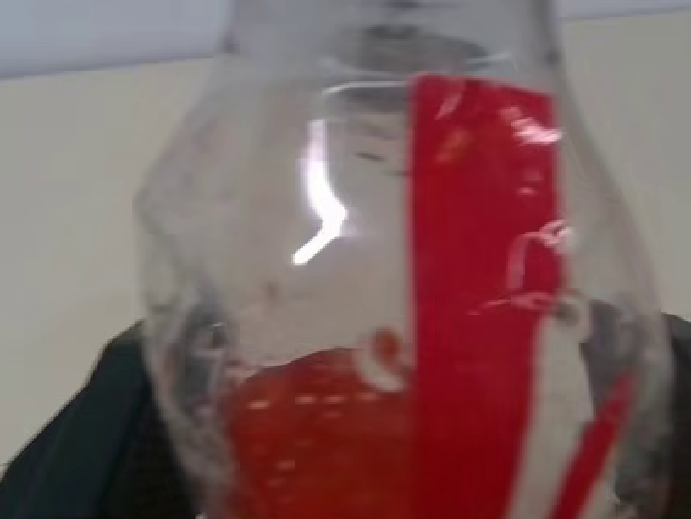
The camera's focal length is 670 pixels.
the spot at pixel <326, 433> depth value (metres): 0.067
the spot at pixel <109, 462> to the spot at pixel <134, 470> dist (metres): 0.003
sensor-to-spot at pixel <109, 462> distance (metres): 0.065
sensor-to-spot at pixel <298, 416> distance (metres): 0.069
